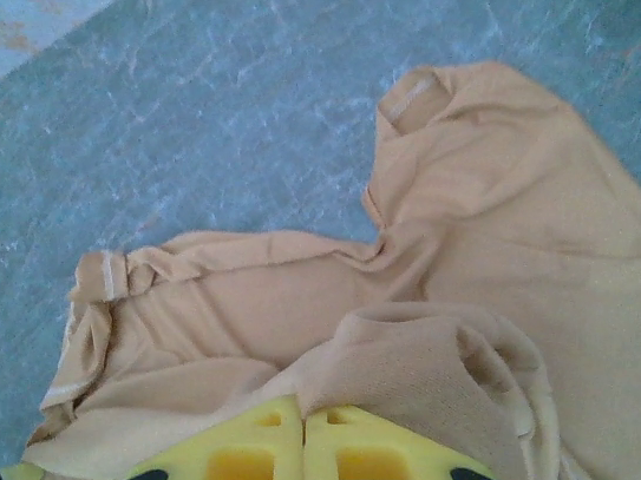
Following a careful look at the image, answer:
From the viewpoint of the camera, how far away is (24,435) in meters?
0.476

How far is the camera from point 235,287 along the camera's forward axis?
37.7 cm

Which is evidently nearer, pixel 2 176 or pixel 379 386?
pixel 379 386

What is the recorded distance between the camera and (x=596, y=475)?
0.267m

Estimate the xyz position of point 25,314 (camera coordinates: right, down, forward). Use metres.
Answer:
(-0.325, 0.082, 0.494)

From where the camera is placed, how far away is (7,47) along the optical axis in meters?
0.515

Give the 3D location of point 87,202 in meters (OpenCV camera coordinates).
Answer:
(-0.240, -0.039, 0.467)

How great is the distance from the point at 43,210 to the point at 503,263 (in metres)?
0.471

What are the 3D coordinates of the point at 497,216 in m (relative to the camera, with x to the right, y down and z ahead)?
(0.115, -0.015, 0.302)

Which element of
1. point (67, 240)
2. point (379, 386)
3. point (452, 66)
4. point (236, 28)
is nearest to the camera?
point (379, 386)

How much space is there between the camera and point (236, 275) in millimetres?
377

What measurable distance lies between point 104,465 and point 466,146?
36.5cm

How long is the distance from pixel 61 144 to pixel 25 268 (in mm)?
144

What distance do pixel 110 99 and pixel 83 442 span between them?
1.078 ft

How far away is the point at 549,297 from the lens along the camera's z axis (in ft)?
0.938

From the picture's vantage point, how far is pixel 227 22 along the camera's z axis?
1.355 feet

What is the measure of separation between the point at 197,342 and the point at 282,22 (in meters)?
0.277

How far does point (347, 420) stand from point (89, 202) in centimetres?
46.3

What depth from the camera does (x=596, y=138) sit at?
11.10 inches

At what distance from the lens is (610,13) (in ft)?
0.941

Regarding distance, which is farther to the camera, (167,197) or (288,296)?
(167,197)

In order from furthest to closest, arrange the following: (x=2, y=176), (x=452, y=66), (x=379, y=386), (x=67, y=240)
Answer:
(x=2, y=176) > (x=67, y=240) > (x=452, y=66) > (x=379, y=386)
